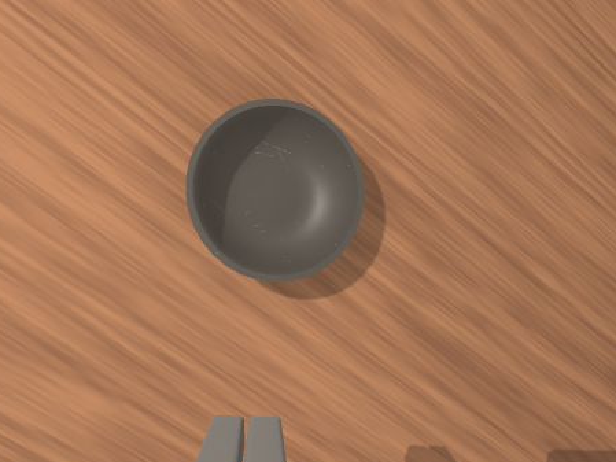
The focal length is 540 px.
How far should the hand move laterally to line up with the bowl at [275, 189]?
right 0.001 metres

From the jaws, how far left or right is the spot at [25, 420]?
left 0.105 metres

How far must I translate sideways so my jaws align with the spot at [240, 47]?
left 0.016 metres

How far ahead, along the approach direction, is the bowl at [275, 189] from the gripper fingers?
0.148 metres

How much further along its pointing direction must the tool tip go to reach the level of the spot at [240, 47]?
0.177 metres

How far vertically does the spot at [240, 47] sit from the gripper's forward line, in the gripper's own frame?
up 0.071 metres

Approach-axis distance from fingertips to the spot at [25, 420], please.
0.081 metres

